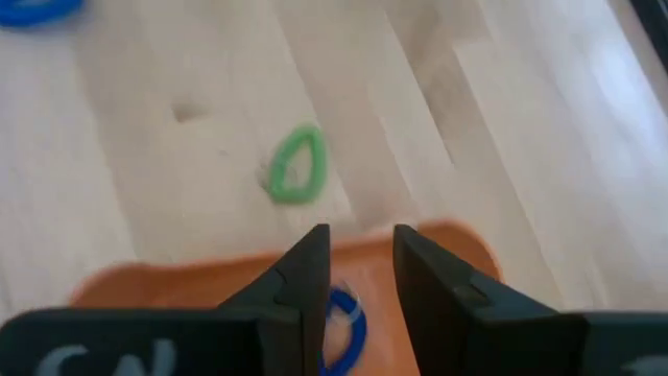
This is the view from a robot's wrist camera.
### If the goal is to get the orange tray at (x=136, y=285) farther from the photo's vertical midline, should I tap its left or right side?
right

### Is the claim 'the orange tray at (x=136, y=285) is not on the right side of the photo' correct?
yes

